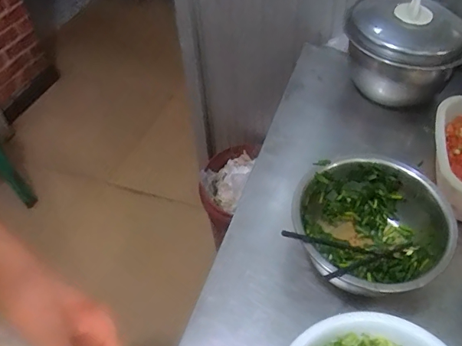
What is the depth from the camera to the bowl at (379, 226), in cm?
65.3
